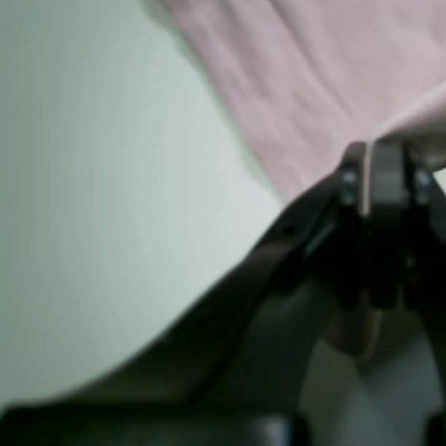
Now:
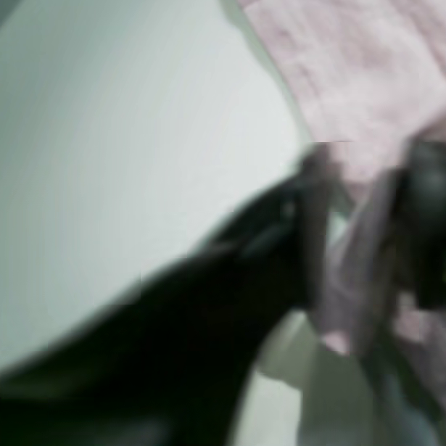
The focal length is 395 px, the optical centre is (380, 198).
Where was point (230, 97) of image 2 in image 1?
out of view
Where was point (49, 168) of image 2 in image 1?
out of view
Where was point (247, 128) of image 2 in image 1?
out of view
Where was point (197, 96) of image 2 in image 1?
out of view
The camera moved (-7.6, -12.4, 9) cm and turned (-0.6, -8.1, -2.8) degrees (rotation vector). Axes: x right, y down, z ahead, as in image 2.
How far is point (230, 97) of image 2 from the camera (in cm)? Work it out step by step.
In image 1: out of view, so can't triangulate
Estimated depth ≈ 19.9 cm
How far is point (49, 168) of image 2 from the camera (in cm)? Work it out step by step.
In image 1: out of view, so can't triangulate
Estimated depth ≈ 25.6 cm
